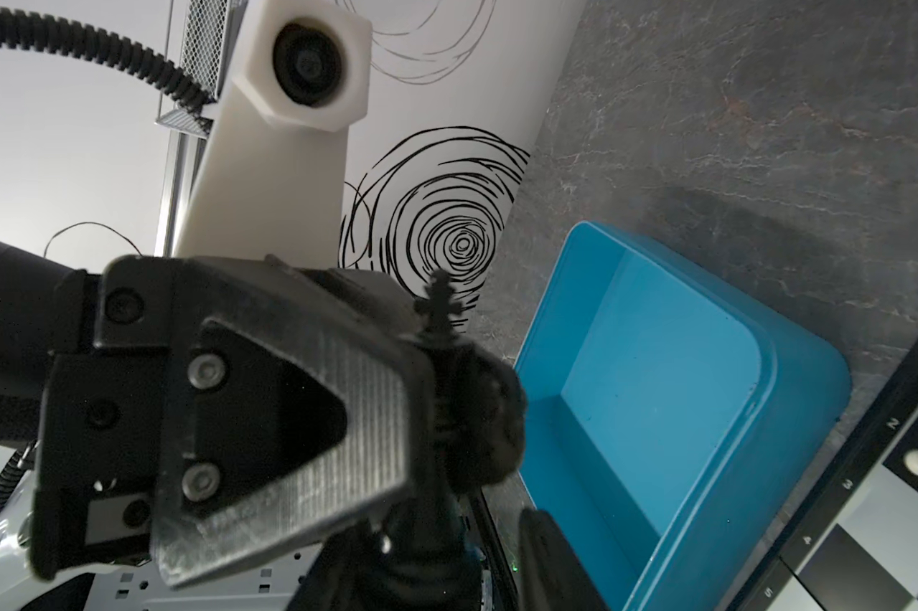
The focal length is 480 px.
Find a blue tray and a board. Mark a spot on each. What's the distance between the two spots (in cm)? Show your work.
Blue tray: at (689, 397), depth ≈ 30.8 cm
Board: at (899, 594), depth ≈ 18.6 cm
Difference across the image ≈ 4.3 cm
Depth difference = 30.8 - 18.6 = 12.2 cm
Total distance = √(difference across the image² + depth difference²) = √(4.3² + 12.2²) = 12.9 cm
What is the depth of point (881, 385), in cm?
22.0
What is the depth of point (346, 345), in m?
0.08
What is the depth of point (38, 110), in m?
0.51
